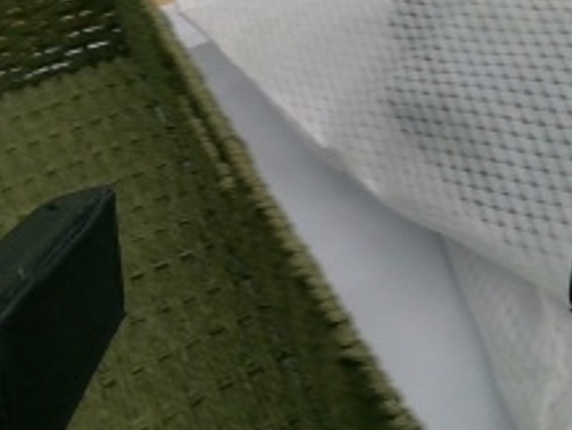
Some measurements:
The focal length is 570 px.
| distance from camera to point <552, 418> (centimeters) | 25.2 |
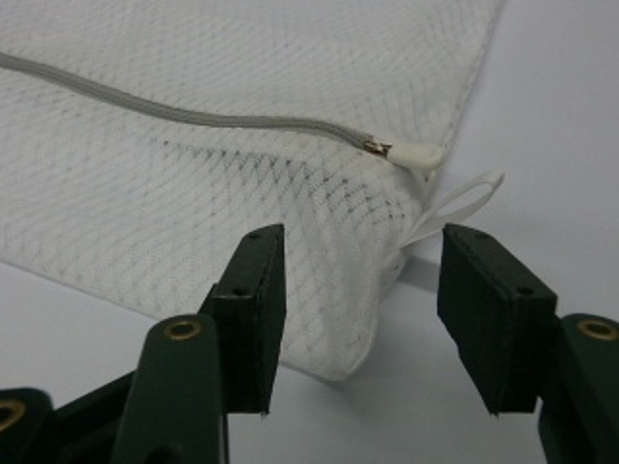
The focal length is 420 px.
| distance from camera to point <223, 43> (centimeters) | 21.6 |
